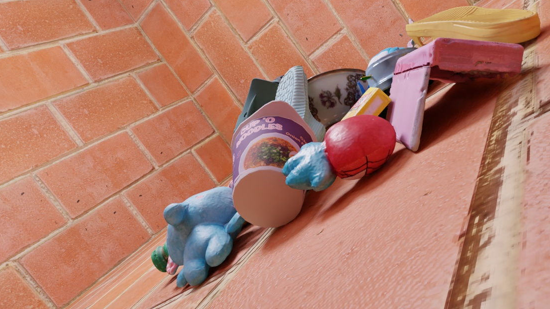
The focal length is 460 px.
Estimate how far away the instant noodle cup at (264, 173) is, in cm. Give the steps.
Edges: (280, 100), (256, 225)
True span ≈ 16.1 cm
Span in the image = √((280 - 256)² + (225 - 100)²) = 127 px
Distance = focal length × true span / span in the image = 460 × 16.1 / 127 = 58.3 cm
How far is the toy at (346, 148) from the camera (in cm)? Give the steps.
Edges: (285, 182), (393, 127)
True span ≈ 13.0 cm
Span in the image = √((393 - 285)² + (182 - 127)²) = 121 px
Distance = focal length × true span / span in the image = 460 × 13.0 / 121 = 49.4 cm
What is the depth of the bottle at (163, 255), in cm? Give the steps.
Edges: (158, 269), (239, 231)
True span ≈ 15.0 cm
Span in the image = √((239 - 158)² + (269 - 231)²) = 89 px
Distance = focal length × true span / span in the image = 460 × 15.0 / 89 = 77.5 cm
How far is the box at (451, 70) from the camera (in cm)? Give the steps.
Edges: (396, 140), (520, 44)
True span ≈ 18.7 cm
Span in the image = √((520 - 396)² + (140 - 44)²) = 157 px
Distance = focal length × true span / span in the image = 460 × 18.7 / 157 = 54.8 cm
